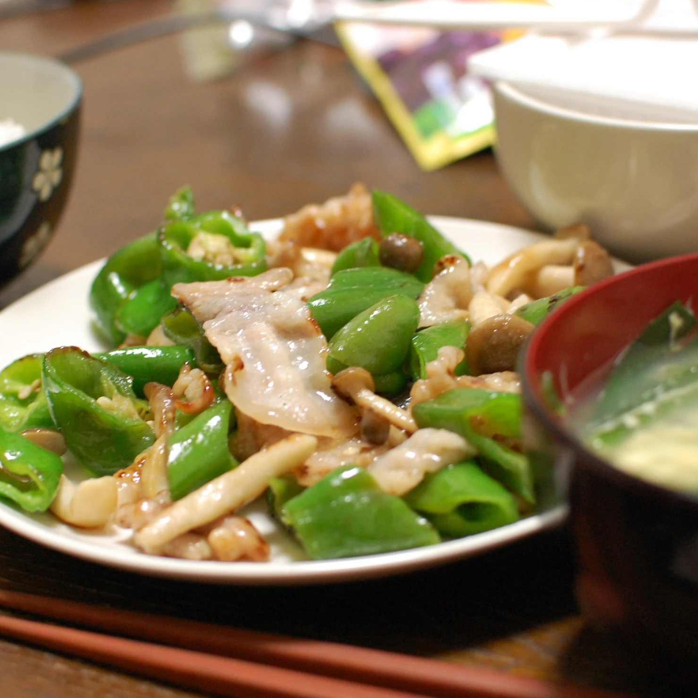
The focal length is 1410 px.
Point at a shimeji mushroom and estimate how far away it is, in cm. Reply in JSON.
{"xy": [552, 266], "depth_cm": 50.4}
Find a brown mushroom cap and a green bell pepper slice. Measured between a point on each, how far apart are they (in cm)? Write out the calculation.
Brown mushroom cap: pixel (496, 343), depth ≈ 42.0 cm
Green bell pepper slice: pixel (354, 517), depth ≈ 37.0 cm
Offset across the image ≈ 6.2 cm
Depth offset = 42.0 - 37.0 = 5.0 cm
Straight-line distance = √(offset across the image² + depth offset²) = √(6.2² + 5.0²) = 8.0 cm
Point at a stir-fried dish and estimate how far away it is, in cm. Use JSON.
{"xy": [282, 386], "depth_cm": 41.6}
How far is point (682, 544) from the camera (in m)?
0.303
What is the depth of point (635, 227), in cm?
51.3
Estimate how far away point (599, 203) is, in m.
0.518
